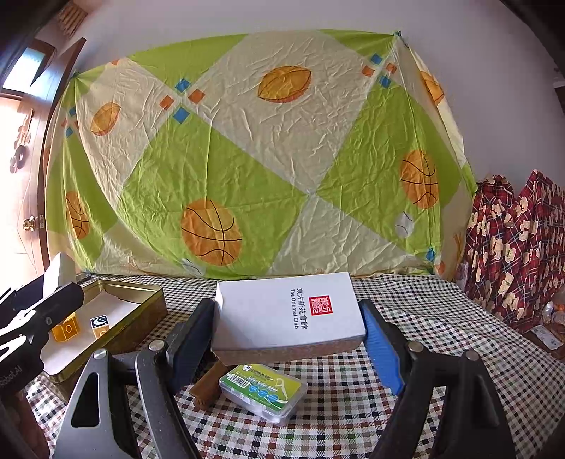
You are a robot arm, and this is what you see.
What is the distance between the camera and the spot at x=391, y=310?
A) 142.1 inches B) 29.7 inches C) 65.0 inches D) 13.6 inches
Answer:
D
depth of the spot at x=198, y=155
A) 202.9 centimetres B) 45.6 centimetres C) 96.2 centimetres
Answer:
B
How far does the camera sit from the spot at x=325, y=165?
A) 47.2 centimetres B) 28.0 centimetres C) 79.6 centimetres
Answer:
A
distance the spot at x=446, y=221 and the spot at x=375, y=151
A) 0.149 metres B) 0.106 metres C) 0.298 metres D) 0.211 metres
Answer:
C
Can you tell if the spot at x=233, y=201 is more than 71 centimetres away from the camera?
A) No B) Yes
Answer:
A
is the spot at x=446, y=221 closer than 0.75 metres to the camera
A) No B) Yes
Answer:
B
